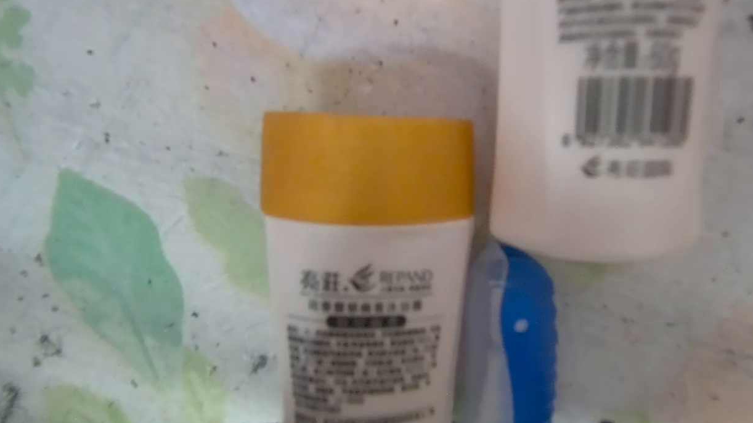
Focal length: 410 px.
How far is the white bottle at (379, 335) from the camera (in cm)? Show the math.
Real size ≈ 3.4 cm
Edges: (280, 335), (458, 335)
Size in the image = 458 − 280 = 178 px
Depth = focal length × real size / size in the image = 410 × 3.4 / 178 = 7.8 cm
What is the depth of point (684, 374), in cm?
10.3
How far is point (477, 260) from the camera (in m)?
0.093
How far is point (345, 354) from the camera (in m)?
0.075
